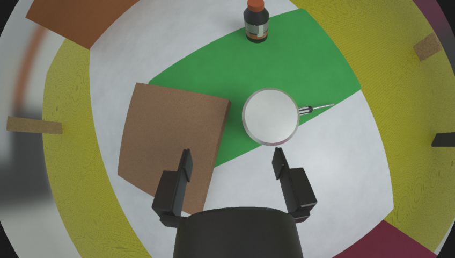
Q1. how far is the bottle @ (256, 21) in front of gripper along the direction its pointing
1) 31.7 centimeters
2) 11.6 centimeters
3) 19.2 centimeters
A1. 3

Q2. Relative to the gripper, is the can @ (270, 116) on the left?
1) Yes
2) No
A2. 2

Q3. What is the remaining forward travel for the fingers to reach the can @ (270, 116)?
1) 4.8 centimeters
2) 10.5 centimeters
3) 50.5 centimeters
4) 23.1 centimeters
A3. 1

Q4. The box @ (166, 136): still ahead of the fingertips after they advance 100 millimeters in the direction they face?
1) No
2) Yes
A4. 2

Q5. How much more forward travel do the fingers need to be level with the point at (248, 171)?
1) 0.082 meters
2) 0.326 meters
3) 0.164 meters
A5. 1

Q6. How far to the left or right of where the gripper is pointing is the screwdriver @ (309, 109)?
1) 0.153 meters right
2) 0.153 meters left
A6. 1

